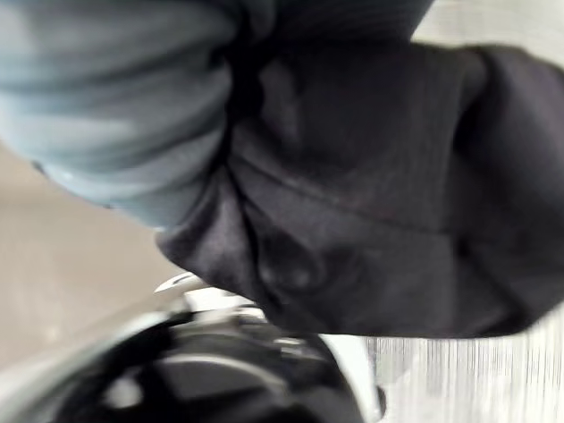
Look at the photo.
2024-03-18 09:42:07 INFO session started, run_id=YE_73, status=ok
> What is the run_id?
YE_73
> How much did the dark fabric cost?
The photo can't show what the dark fabric cost.
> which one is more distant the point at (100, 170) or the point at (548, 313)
The point at (548, 313)
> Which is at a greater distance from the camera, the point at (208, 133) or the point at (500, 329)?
The point at (500, 329)
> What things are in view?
Dark fabric, light blue fabric, a shiny black object
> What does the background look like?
Blurry, pale beige and whitish surfaces
